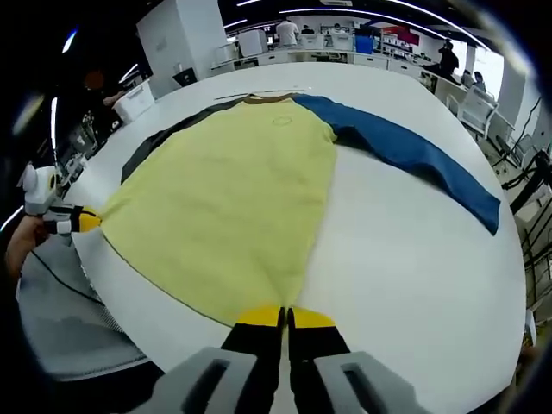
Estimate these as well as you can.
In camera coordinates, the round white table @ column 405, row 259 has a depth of 128 millimetres.
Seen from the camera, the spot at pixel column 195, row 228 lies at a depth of 166 millimetres.
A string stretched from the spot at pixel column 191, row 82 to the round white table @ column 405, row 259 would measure 2903 millimetres.
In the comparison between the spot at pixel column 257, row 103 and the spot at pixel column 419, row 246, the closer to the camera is the spot at pixel column 419, row 246.
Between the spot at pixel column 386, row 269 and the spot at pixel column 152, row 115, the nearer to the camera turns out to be the spot at pixel column 386, row 269.
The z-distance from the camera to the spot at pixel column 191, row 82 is 1736 millimetres.
